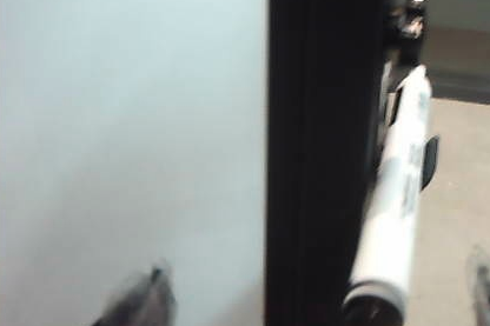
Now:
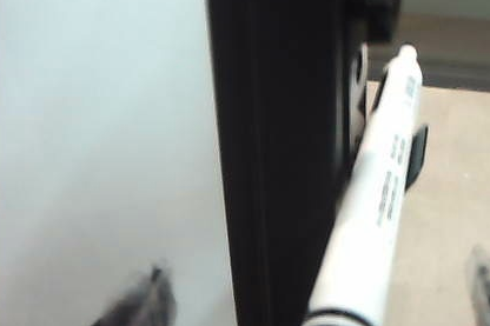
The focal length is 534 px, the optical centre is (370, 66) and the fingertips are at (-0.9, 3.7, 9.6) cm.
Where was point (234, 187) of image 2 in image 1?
[277, 183]
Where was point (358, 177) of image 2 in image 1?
[385, 179]
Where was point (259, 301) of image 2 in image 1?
[287, 289]
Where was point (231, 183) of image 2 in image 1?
[274, 179]
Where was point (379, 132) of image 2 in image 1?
[399, 140]
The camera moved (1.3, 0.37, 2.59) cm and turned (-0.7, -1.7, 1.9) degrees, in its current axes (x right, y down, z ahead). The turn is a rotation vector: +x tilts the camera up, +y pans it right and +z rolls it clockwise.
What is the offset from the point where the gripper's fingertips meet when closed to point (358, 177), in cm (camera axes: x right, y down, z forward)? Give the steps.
In image 1: (385, 179)
Lens distortion: small
With the camera's turn undone = (385, 179) rotated by (0.7, 1.7, -1.9) degrees = (404, 172)
Shift in x = 404 - 358 = 46 px
Pixels from centre = 404 - 370 = 34 px
Depth = (focal length * move right - pixels from centre * move ahead) / shift = (534 * 1.3 - 34 * 2.59) / 46 = (694.2 - 88.06) / 46 = 606.14 / 46 = 13.2 cm
Right of the camera = (x - centre x) * depth / focal length = (358 - 370) * 13.2 / 534 = -0.3 cm
Down from the camera = (y - centre y) * depth / focal length = (177 - 66) * 13.2 / 534 = 2.7 cm
Offset = (right, down, depth) - fingertips = (-0.3, 2.7, 13.2) - (-0.9, 3.7, 9.6) = (0.6, -1.0, 3.6) cm
Between the fingers? no
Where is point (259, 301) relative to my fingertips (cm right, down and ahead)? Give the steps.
In image 1: (287, 289)
Lens distortion: small
With the camera's turn undone = (287, 289) rotated by (0.7, 1.7, -1.9) degrees = (311, 283)
Shift in x = 311 - 259 = 52 px
Pixels from centre = 311 - 370 = -59 px
Depth = (focal length * move right - pixels from centre * move ahead) / shift = (534 * 1.3 - (-59) * 2.59) / 52 = (694.2 - (-152.81)) / 52 = 847.01 / 52 = 16.3 cm
Right of the camera = (x - centre x) * depth / focal length = (259 - 370) * 16.3 / 534 = -3.4 cm
Down from the camera = (y - centre y) * depth / focal length = (301 - 66) * 16.3 / 534 = 7.2 cm
Offset = (right, down, depth) - fingertips = (-3.4, 7.2, 16.3) - (-0.9, 3.7, 9.6) = (-2.5, 3.5, 6.7) cm
Between the fingers? no
